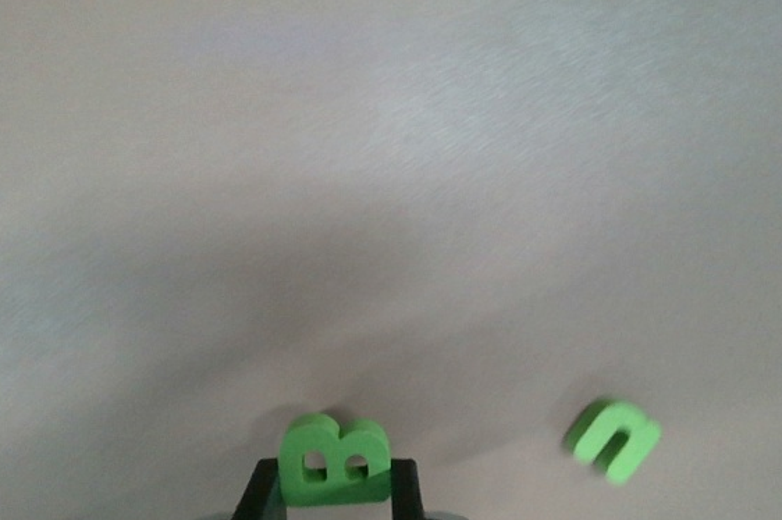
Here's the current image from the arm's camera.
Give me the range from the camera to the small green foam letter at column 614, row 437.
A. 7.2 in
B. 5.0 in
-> A
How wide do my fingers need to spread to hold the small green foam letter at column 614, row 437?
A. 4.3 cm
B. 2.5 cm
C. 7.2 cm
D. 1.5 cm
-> B
